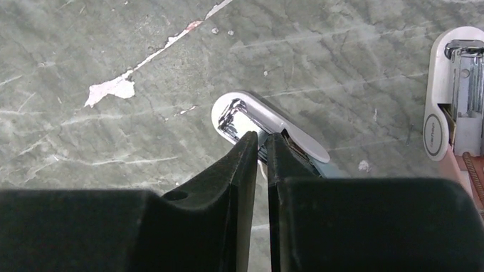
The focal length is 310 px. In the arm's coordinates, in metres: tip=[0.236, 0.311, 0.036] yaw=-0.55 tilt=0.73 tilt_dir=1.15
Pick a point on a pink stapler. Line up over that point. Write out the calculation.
Pink stapler: at (463, 125)
Spot straight below the gripper: (270, 125)
Gap right in the picture ≈ 0.095 m
Gap up in the picture ≈ 0.006 m
Picture right, in the arm's axes = (cos(yaw), sin(yaw)) = (cos(-0.55), sin(-0.55)) = (0.853, -0.523)
Picture up, in the arm's axes = (-sin(yaw), cos(yaw)) = (0.523, 0.853)
Move = gap right · picture right + gap up · picture up = 0.095 · (0.853, -0.523) + 0.006 · (0.523, 0.853) = (0.084, -0.045) m
Goal = tip + move = (0.236, 0.311) + (0.084, -0.045) = (0.320, 0.266) m
Distance to move = √(0.084² + (-0.045)²) = 0.095 m
Lined up already (within 0.02 m)? 0.095 ≥ 0.02, so no
